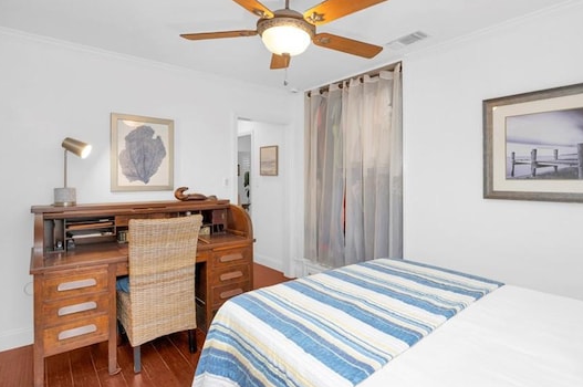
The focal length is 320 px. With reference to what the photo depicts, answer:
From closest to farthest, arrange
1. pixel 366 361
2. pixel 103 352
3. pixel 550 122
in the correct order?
pixel 366 361 → pixel 550 122 → pixel 103 352

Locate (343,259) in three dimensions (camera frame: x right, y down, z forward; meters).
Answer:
(0.61, 0.76, 3.74)

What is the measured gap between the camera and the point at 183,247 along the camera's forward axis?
245 cm

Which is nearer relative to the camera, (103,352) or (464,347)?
(464,347)

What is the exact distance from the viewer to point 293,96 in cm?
431

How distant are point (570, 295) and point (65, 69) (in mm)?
4242

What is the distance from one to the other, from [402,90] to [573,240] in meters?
1.85

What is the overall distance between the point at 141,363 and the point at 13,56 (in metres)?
2.55

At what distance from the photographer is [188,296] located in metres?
2.55

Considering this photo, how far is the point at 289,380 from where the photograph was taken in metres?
1.10

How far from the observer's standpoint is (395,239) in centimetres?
321

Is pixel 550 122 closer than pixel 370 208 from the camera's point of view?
Yes

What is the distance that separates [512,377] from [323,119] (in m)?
3.28

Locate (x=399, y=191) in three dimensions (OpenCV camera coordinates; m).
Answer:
(1.08, -0.02, 3.16)

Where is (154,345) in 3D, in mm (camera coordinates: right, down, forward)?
(-1107, 1230, 2703)

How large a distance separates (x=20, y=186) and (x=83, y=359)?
1437mm

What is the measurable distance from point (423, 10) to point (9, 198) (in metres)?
3.41

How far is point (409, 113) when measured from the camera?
301cm

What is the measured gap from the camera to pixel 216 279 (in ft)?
9.23

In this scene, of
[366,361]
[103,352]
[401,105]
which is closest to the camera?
[366,361]

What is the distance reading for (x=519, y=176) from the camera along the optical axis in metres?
2.30

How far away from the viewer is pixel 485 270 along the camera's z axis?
253 cm

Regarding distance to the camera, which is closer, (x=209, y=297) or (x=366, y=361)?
(x=366, y=361)
